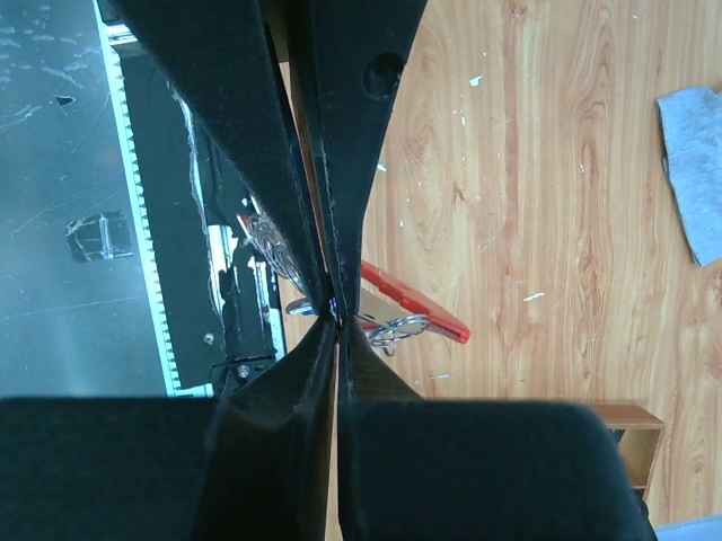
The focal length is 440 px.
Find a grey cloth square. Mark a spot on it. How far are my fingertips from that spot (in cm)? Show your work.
Where the fingertips would meet: at (338, 325), depth ~ 14.9 cm
Grey cloth square: at (690, 113), depth ~ 48.7 cm
Ahead = object depth - fingertip depth = 48.7 - 14.9 = 33.8 cm
Right of the fingertips ~ 38.0 cm
Down from the fingertips ~ -19.3 cm
Straight-line distance = sqrt(ahead**2 + right**2 + down**2) = sqrt(33.8**2 + 38.0**2 + (-19.3)**2) = 54.4 cm
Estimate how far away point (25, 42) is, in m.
0.383
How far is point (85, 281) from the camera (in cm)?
43.3
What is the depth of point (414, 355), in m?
0.510
